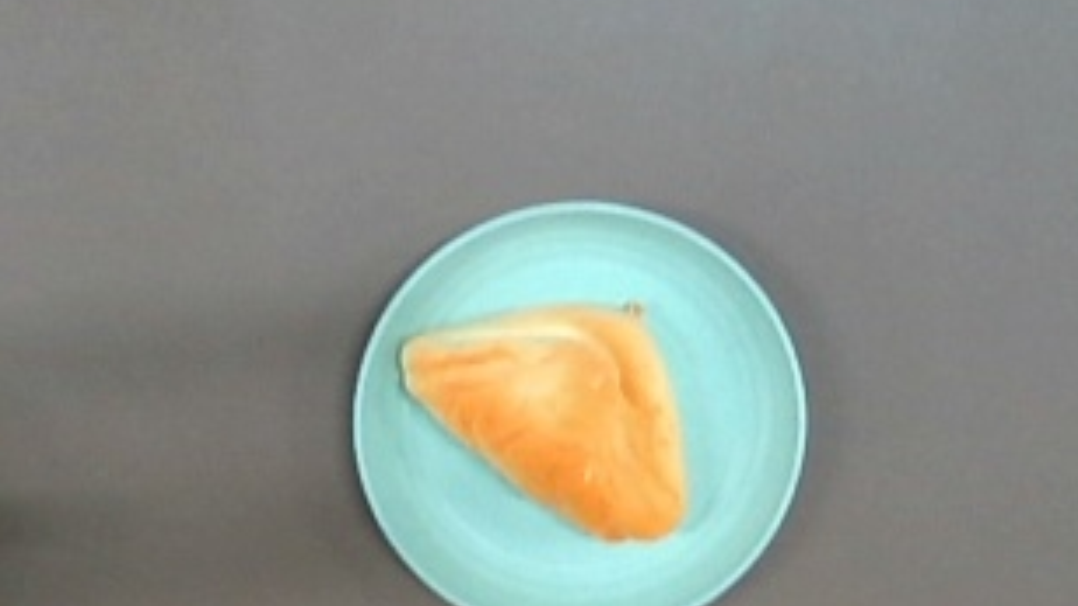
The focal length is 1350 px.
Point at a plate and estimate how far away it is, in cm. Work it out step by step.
Pixel: (526, 572)
Edge pixels: (355, 422), (803, 422)
Apparent size = 803 - 355 = 448 px
True size ≈ 20.0 cm
Depth = focal length × true size / apparent size = 1350 × 20.0 / 448 = 60.3 cm
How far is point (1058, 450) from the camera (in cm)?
61.2
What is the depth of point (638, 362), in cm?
59.0
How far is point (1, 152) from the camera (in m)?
0.612
